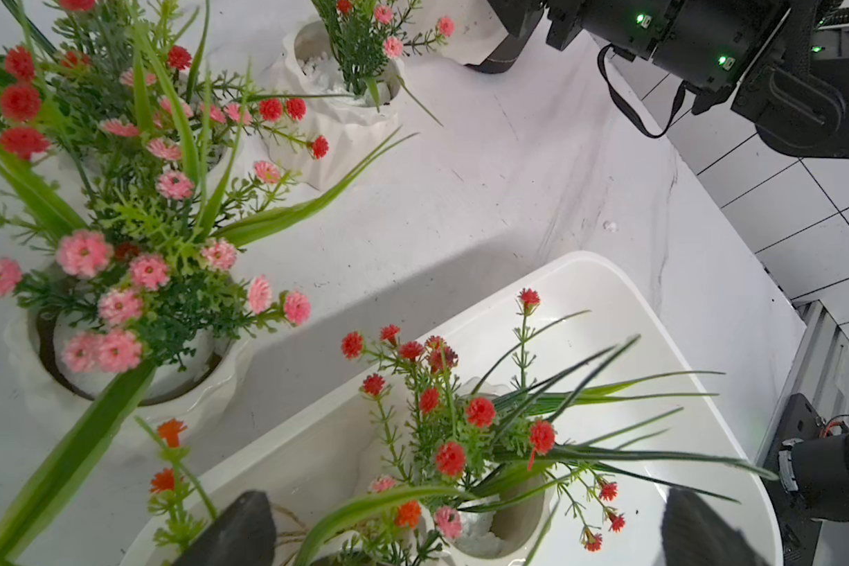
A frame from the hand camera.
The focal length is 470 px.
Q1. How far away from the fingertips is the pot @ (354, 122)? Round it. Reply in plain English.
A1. The gap is 25 cm.

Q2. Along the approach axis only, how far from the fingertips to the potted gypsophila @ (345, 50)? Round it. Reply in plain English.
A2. 24 cm ahead.

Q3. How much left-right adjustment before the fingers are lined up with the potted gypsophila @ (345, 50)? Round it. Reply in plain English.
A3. Roughly 7 cm left for the potted gypsophila @ (345, 50).

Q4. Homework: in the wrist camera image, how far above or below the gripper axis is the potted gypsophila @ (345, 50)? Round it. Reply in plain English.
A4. I'd say 6 cm up.

